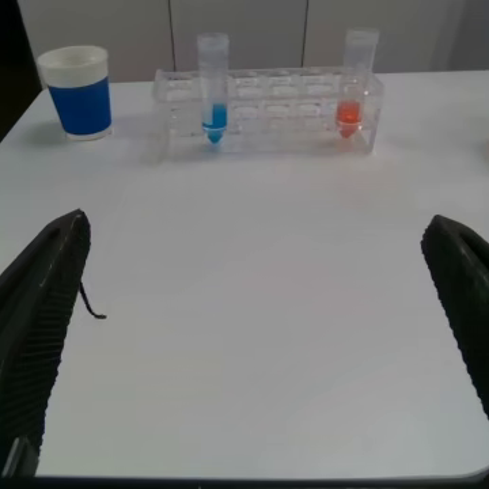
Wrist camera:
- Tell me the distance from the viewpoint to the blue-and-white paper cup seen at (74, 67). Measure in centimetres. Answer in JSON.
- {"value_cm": 46.3}
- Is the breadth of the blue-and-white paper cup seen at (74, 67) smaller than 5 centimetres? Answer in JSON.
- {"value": false}
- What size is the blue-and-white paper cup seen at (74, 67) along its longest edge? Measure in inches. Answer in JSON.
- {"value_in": 4.2}
